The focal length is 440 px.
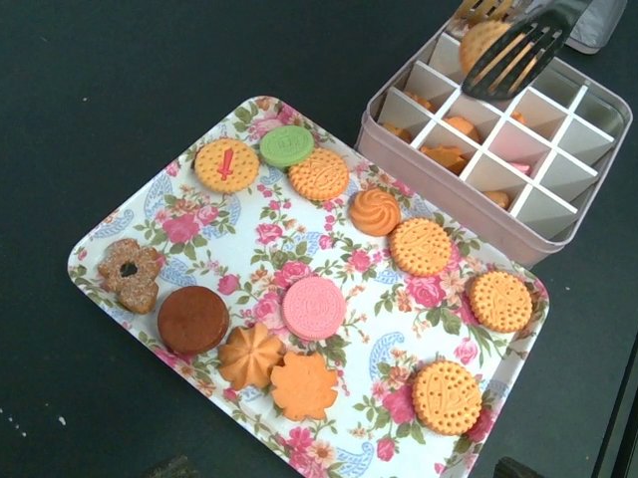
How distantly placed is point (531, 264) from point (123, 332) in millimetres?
301

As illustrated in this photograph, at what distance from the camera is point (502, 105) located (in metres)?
0.36

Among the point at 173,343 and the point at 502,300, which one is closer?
the point at 173,343

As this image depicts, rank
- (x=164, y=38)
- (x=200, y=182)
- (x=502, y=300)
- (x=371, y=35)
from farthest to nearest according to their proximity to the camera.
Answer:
1. (x=371, y=35)
2. (x=164, y=38)
3. (x=200, y=182)
4. (x=502, y=300)

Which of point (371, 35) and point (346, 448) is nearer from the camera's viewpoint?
point (346, 448)

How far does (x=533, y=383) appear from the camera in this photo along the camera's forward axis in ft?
1.01

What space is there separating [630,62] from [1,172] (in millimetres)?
631

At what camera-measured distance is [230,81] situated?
0.40m

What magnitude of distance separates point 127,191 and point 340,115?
19.1 centimetres

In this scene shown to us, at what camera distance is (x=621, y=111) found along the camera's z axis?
367mm

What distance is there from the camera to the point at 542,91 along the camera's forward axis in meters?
0.39

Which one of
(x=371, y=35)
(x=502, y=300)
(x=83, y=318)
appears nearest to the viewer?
(x=83, y=318)

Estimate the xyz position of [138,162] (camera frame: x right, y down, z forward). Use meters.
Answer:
(-0.143, -0.060, 0.351)

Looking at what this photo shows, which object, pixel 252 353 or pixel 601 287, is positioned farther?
pixel 601 287

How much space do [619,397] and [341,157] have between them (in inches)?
11.19

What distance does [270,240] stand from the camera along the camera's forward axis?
0.33 meters

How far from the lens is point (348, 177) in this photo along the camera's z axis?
1.162 feet

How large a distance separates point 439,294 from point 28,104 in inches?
14.30

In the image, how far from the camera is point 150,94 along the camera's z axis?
38.1 centimetres

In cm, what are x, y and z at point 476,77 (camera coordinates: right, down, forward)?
(12.9, -13.3, 35.0)

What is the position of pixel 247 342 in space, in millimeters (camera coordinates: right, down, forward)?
(-46, 68, 287)

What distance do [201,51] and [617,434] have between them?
466mm

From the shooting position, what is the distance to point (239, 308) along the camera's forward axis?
30.7 centimetres
